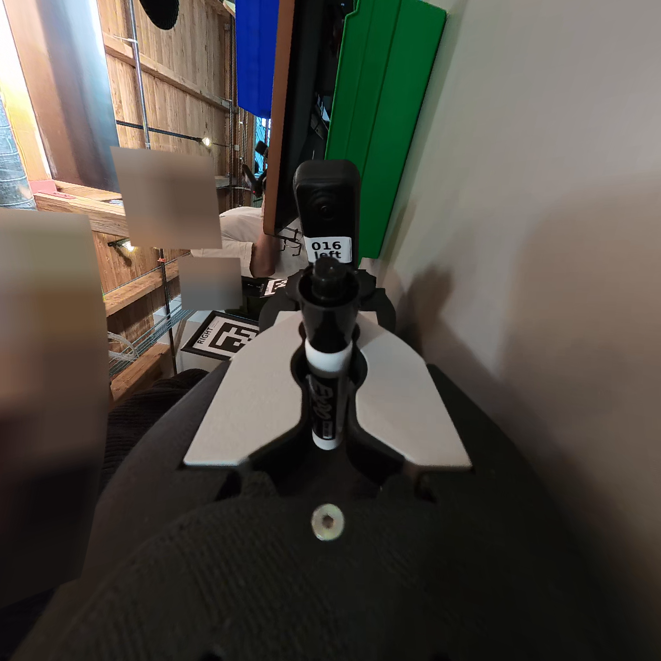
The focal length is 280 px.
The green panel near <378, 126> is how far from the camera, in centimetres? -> 33.7 cm
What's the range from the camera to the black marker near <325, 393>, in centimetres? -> 11.1 cm
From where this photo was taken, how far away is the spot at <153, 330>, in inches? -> 146.4 in
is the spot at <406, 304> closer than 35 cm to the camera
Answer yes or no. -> yes
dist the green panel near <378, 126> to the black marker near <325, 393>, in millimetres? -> 360 mm
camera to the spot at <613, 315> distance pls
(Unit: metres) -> 0.067 m
